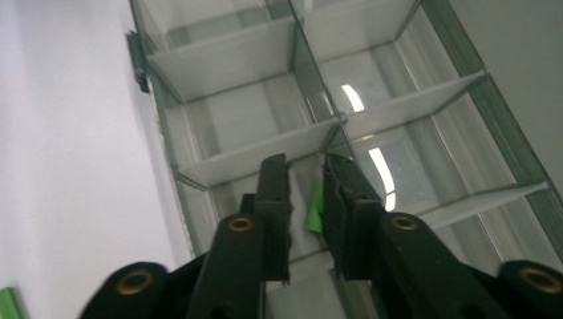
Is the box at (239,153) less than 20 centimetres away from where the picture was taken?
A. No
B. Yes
B

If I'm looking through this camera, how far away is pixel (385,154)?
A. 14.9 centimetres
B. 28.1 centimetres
A

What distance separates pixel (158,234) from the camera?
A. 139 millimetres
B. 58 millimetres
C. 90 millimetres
A

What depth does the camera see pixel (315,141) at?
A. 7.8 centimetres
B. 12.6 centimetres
B

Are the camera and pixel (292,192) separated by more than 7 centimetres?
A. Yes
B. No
A

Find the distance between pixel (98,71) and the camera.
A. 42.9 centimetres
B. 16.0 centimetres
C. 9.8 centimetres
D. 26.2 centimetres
B

